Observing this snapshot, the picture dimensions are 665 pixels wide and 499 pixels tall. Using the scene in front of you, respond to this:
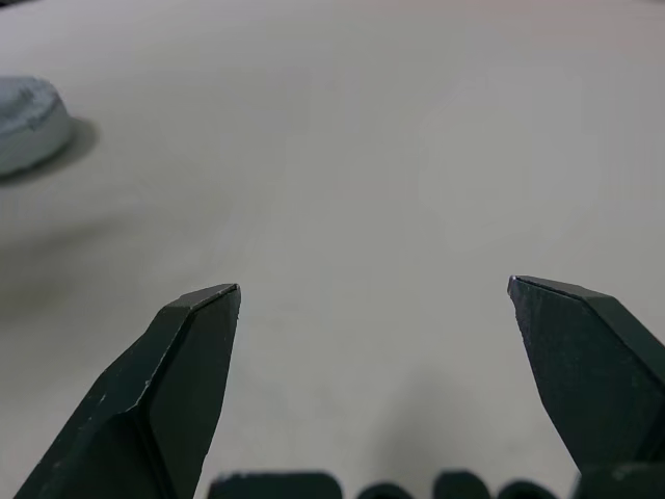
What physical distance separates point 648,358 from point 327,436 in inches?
4.34

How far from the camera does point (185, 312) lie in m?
0.075

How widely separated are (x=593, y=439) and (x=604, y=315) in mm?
21

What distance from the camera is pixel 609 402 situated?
67mm

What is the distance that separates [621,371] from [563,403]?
0.016m

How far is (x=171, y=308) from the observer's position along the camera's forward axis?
3.04 inches

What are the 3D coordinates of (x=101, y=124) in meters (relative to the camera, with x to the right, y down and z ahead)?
(-0.182, -0.100, 0.320)

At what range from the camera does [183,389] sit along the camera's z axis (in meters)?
0.069

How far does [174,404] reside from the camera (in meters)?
0.065

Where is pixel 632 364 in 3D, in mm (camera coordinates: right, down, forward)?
(47, 18, 63)

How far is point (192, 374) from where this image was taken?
0.072 m

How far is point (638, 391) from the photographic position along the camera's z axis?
62 millimetres

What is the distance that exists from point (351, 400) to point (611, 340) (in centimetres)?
10.5

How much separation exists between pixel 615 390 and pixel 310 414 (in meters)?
0.109

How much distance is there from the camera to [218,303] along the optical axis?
0.288ft

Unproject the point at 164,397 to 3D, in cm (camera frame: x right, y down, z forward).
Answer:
(-2.6, 2.3, 6.3)

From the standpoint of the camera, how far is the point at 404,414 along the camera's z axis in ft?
0.483
